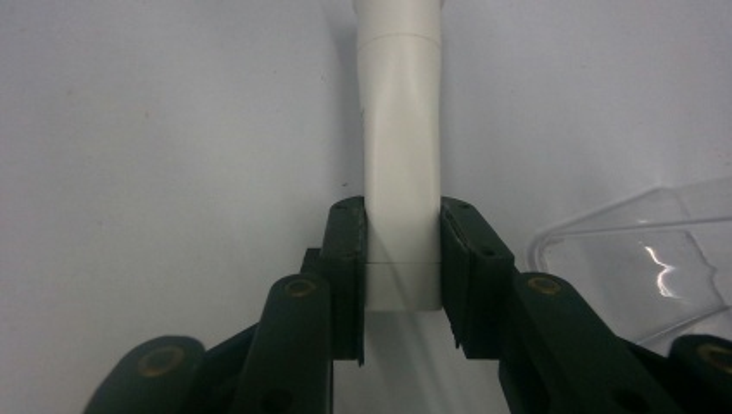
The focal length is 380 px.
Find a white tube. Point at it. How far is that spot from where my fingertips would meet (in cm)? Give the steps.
Where the fingertips would meet: pixel (394, 235), depth ~ 11.2 cm
White tube: pixel (397, 21), depth ~ 8.0 cm
Ahead = object depth - fingertip depth = 8.0 - 11.2 = -3.2 cm
Right of the fingertips ~ -0.2 cm
Down from the fingertips ~ -4.8 cm
Total distance = sqrt(ahead**2 + right**2 + down**2) = sqrt((-3.2)**2 + (-0.2)**2 + (-4.8)**2) = 5.8 cm
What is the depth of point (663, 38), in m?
0.127
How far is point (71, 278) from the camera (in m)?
0.099
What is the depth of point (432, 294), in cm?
8.5
